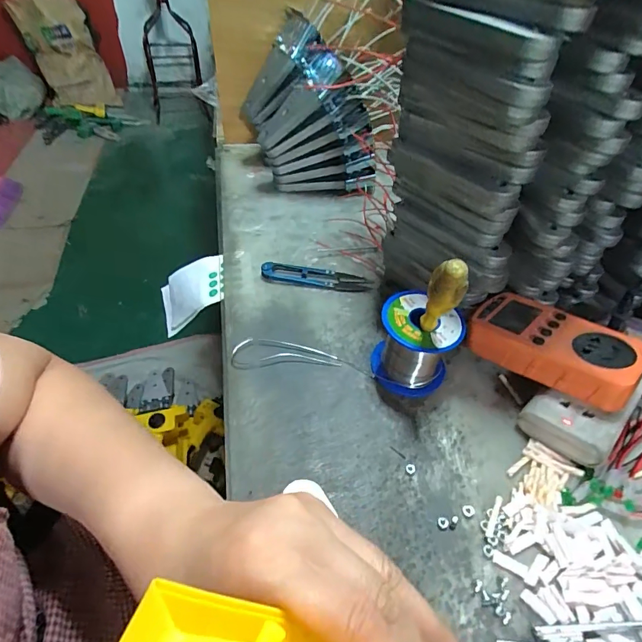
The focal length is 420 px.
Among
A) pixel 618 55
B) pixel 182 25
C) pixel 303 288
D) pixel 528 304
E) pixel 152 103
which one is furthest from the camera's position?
pixel 152 103

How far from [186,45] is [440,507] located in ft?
8.237

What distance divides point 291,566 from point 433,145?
0.295 metres

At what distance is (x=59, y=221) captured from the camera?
1.749m

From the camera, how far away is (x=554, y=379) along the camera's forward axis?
1.050ft

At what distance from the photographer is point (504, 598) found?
0.827 ft

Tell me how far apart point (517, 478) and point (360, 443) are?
4.63 inches

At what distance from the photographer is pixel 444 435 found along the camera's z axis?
0.329 m

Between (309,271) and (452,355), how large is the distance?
0.555 ft

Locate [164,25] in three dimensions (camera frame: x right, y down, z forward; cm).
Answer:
(-76.2, -143.9, 205.2)

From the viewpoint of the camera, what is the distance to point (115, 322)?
5.021 feet

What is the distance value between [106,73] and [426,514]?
2.856 m

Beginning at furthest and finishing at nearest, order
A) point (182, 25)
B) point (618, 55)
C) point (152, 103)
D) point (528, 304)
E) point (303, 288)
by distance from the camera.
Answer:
point (152, 103), point (182, 25), point (303, 288), point (528, 304), point (618, 55)

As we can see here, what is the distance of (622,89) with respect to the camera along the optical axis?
269 millimetres

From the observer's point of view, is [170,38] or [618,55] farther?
[170,38]

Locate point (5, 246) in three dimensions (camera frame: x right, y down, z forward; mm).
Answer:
(-1246, -293, 1680)

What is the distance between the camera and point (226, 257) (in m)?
0.465

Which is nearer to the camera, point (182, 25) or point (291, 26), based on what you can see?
point (291, 26)

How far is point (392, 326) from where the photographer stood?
0.324 meters

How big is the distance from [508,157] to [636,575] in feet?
0.935

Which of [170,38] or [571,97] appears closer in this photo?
[571,97]

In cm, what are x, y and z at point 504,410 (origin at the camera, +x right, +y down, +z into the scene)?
(15.5, 7.6, 34.8)

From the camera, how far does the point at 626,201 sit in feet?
1.137
